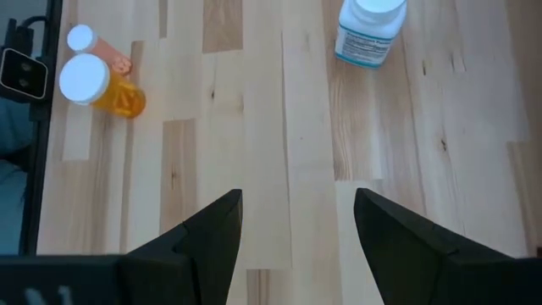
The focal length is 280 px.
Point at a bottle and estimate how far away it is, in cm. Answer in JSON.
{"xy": [371, 18], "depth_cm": 20.3}
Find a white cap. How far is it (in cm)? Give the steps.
Position in the image: (83, 80)
Edges: (70, 99), (98, 58)
Span in pixels = sqrt((98 - 70)**2 + (99 - 58)**2) = 50 px
Physical span ~ 4.4 cm
Depth = focal length * physical span / span in pixels = 280 * 4.4 / 50 = 24.6 cm
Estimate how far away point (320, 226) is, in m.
0.26
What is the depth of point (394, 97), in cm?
26.7
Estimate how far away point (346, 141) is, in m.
0.27
